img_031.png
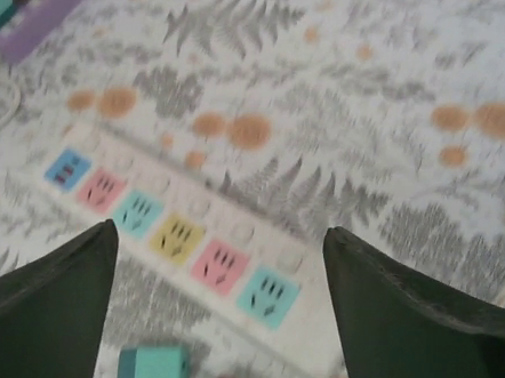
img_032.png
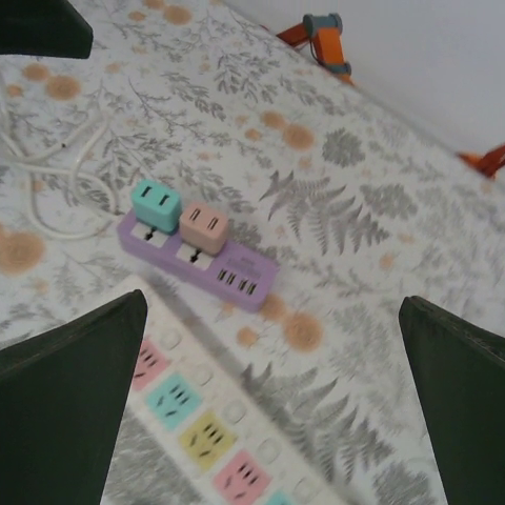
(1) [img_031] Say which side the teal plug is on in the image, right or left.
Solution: left
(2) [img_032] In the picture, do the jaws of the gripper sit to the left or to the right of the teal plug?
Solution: right
